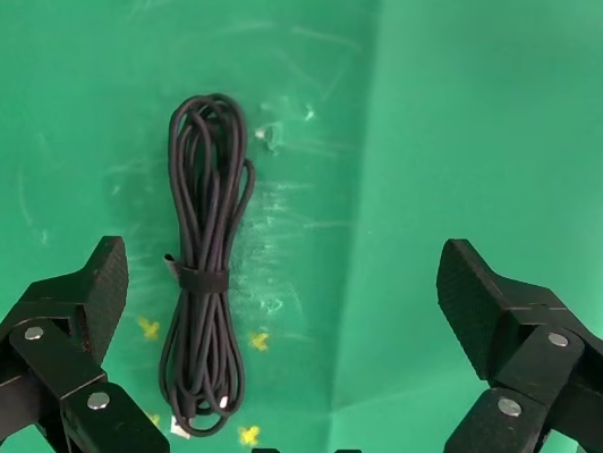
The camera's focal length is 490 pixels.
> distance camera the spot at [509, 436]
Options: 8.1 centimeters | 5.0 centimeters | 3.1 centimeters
8.1 centimeters
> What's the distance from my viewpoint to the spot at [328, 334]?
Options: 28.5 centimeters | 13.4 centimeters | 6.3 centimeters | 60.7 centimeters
28.5 centimeters
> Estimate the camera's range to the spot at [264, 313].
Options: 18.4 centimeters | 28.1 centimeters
28.1 centimeters
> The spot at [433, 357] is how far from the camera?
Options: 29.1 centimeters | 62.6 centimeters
29.1 centimeters
